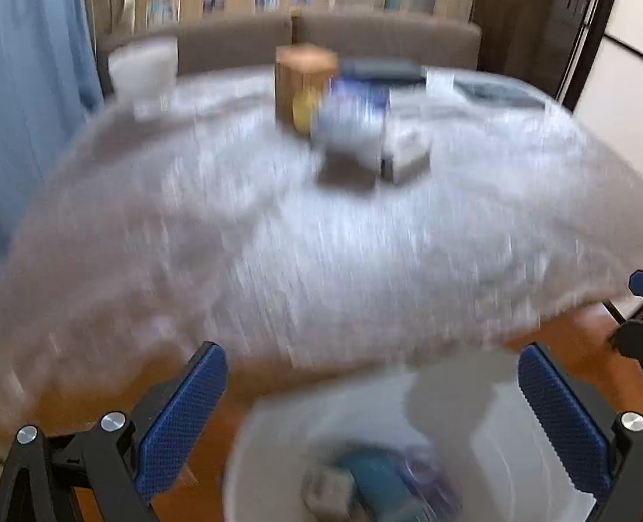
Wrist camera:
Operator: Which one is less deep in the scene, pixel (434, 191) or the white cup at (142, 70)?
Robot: pixel (434, 191)
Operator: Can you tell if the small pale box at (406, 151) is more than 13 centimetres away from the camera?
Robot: Yes.
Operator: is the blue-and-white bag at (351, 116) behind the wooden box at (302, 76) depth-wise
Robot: No.
